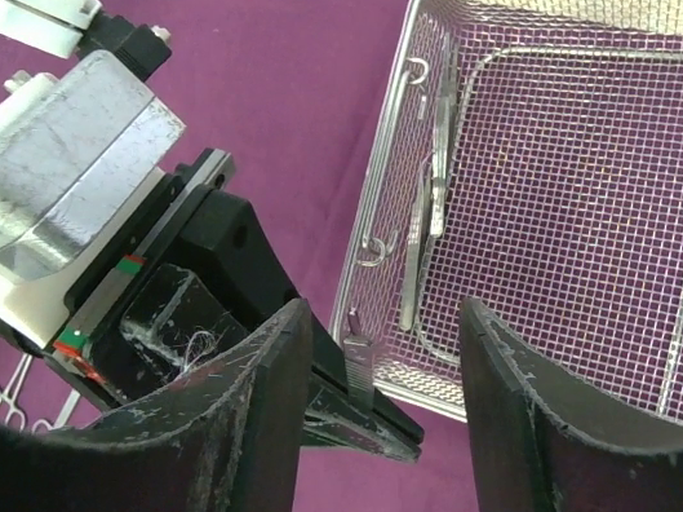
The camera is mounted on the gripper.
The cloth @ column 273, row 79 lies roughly 35.6 cm from the fingertips.
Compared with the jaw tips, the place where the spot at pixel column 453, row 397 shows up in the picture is lower.
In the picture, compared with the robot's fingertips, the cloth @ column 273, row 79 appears higher.
